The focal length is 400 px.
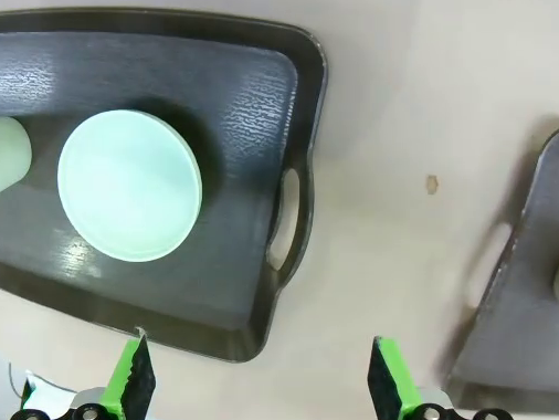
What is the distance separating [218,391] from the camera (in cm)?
40.3

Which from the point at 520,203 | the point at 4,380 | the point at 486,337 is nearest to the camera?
the point at 520,203

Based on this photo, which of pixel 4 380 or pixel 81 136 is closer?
pixel 81 136

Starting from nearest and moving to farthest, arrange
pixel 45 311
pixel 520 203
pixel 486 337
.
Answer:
pixel 520 203 → pixel 486 337 → pixel 45 311

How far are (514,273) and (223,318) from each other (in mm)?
271

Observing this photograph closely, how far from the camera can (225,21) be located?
254mm

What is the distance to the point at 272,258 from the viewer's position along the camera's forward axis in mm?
338

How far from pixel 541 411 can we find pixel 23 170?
23.54 inches

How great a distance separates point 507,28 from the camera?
25.2cm

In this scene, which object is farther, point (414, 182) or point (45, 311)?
point (45, 311)

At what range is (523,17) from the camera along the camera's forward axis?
24.7 centimetres

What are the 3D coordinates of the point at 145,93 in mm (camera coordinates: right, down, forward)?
(-105, -94, 300)

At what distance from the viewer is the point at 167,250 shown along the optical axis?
0.282 meters

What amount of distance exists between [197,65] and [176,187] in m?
0.096

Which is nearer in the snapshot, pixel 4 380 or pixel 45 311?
pixel 45 311

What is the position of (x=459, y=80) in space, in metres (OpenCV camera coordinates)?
(0.136, -0.099, 0.273)

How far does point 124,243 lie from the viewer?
29.4 centimetres

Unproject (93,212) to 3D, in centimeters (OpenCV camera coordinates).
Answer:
(-14.4, 0.1, 28.9)

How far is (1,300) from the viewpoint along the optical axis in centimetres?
40.3

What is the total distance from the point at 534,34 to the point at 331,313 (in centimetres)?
29.6

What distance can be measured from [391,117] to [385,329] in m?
0.190

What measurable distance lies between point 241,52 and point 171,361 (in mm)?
313

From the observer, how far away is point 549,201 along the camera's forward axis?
0.289m
